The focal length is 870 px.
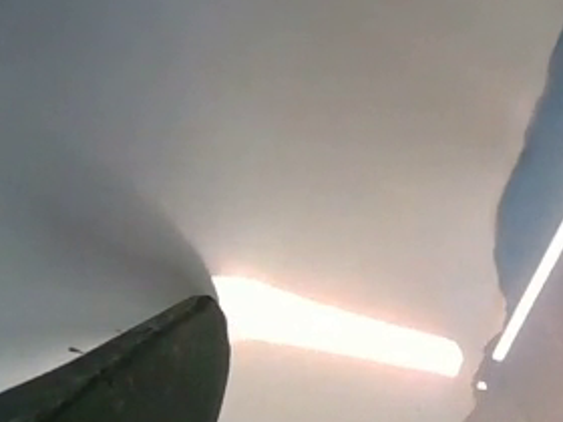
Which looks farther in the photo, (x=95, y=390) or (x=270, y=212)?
(x=270, y=212)

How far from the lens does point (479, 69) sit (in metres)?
0.145

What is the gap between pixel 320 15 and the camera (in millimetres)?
136

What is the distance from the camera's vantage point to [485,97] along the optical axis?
14.8cm

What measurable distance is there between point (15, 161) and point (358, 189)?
5.4 cm

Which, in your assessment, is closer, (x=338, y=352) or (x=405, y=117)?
(x=405, y=117)

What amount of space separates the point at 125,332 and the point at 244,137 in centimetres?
3.6

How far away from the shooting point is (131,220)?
0.480 ft

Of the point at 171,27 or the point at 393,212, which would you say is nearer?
the point at 171,27

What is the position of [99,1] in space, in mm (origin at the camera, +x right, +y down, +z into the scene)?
(-25, -30, 130)

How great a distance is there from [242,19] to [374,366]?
0.241ft

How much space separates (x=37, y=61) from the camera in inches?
5.22

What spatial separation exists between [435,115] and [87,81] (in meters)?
0.055

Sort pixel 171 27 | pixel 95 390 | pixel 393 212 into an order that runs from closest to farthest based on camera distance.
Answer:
pixel 95 390 → pixel 171 27 → pixel 393 212

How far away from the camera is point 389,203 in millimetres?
154

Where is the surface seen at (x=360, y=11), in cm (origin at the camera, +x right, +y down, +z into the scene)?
(1.3, -3.1, 13.7)

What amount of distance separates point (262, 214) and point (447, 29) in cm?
4.4

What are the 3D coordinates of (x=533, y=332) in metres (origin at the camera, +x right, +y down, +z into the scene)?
(0.053, 0.026, 0.175)

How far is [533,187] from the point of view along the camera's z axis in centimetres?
15.8

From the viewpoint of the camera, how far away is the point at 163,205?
0.146 metres

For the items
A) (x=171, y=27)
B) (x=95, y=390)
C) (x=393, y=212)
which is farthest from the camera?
(x=393, y=212)

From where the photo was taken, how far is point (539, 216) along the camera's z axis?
16.1 centimetres

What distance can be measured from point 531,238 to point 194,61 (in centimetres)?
7.2
